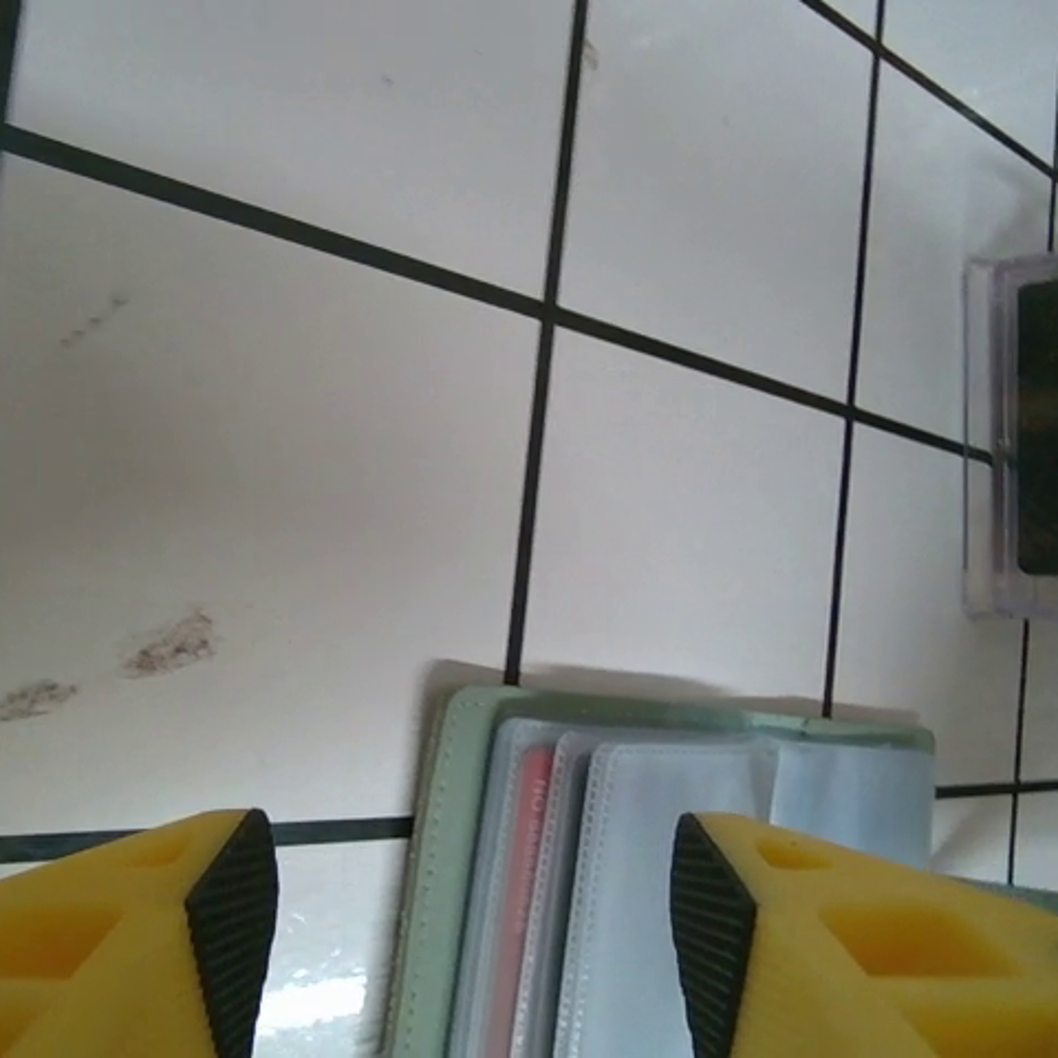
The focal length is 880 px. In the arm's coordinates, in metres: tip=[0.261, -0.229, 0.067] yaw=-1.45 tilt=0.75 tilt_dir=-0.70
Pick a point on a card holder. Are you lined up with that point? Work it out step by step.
Card holder: pixel (620, 992)
Going straight down, the gripper lands at: (269, 747)
Error right in the image ≈ 0.064 m
Error up in the image ≈ -0.052 m
Image right, in the arm's axes = (cos(yaw), sin(yaw)) = (cos(-1.45), sin(-1.45)) = (0.121, -0.993)
Image up, in the arm's axes = (-sin(yaw), cos(yaw)) = (0.993, 0.121)
Move = error right × image right + error up × image up = 0.064 × (0.121, -0.993) + (-0.052) × (0.993, 0.121) = (-0.044, -0.070) m
Goal = tip + move = (0.261, -0.229) + (-0.044, -0.070) = (0.217, -0.299) m
Distance to move = √((-0.044)² + (-0.070)²) = 0.083 m
Lined up (within 0.02 m)? 0.083 ≥ 0.02, so no
